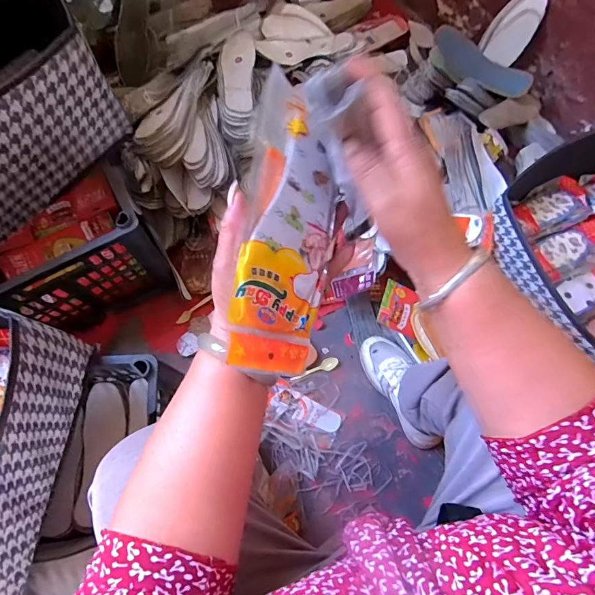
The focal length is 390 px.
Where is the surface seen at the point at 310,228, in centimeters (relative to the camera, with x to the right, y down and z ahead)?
(0.9, -5.4, 32.0)

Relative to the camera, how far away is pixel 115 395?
2.061 feet

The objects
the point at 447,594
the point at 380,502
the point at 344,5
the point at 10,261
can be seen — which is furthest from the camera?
the point at 344,5

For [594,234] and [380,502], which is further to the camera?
[380,502]

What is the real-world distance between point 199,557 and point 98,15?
108.4 centimetres

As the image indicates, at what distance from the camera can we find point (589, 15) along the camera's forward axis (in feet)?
2.912

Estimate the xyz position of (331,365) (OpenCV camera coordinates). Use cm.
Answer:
(7.0, 14.8, 81.6)

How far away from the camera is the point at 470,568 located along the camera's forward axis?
235 mm

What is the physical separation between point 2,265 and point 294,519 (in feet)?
2.634

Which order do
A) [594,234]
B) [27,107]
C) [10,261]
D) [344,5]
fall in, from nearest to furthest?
[27,107] < [594,234] < [10,261] < [344,5]

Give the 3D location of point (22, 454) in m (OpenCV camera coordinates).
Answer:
(-0.292, 0.167, 0.385)

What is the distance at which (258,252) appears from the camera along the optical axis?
28.2 cm

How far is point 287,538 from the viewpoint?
0.386 m

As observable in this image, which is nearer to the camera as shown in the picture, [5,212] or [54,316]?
[5,212]

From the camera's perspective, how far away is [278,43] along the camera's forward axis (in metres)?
0.875

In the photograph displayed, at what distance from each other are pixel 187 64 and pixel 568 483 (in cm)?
88.7

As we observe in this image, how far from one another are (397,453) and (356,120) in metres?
0.686

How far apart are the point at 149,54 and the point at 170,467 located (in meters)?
0.964

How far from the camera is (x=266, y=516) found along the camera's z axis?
0.384m

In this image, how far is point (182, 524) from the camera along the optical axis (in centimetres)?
24.8

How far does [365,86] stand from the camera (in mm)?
269

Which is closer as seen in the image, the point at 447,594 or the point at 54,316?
the point at 447,594

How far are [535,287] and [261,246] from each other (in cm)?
47.0
